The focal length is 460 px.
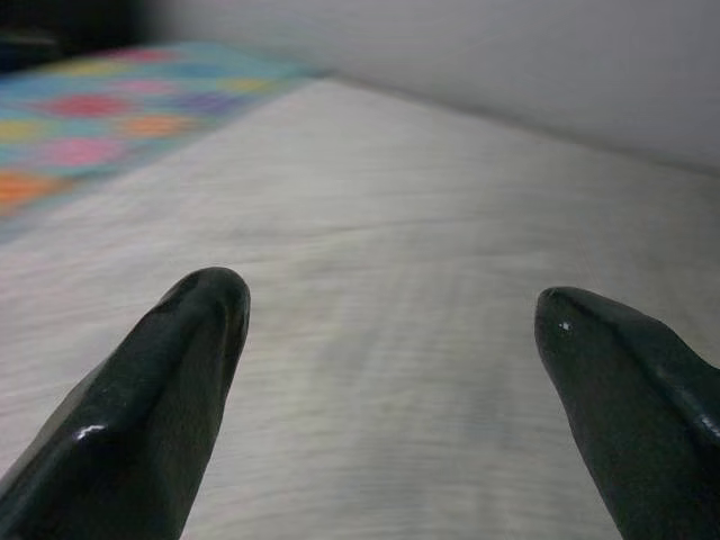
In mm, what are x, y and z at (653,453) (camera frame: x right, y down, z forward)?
(41, 26, 65)

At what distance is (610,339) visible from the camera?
0.076 m

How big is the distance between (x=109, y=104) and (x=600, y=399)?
112.6 centimetres

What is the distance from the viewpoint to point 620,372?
7.3 cm

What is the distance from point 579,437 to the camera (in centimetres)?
8.7

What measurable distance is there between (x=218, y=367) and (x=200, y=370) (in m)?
0.011

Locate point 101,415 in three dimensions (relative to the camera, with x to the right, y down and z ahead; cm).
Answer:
(-3.3, 1.8, 5.7)

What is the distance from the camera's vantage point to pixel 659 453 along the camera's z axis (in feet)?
0.210

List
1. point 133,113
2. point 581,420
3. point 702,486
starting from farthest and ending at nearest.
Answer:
1. point 133,113
2. point 581,420
3. point 702,486

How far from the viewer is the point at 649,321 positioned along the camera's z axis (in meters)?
0.077

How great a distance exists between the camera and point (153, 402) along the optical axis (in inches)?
2.38

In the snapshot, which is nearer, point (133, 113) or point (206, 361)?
point (206, 361)

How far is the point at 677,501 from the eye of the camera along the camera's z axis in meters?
0.062

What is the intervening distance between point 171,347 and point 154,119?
3.312ft

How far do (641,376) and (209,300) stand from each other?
0.071m

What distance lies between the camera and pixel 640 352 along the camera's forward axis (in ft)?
0.229

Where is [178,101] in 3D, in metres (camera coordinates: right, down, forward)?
(-0.420, -0.375, 1.014)

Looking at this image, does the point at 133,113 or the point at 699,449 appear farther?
the point at 133,113

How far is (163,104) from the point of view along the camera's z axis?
3.274 feet

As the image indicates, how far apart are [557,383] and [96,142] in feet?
3.143

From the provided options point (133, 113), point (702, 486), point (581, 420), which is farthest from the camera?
point (133, 113)

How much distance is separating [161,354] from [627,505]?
75 mm

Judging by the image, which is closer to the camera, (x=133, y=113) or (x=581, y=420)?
(x=581, y=420)
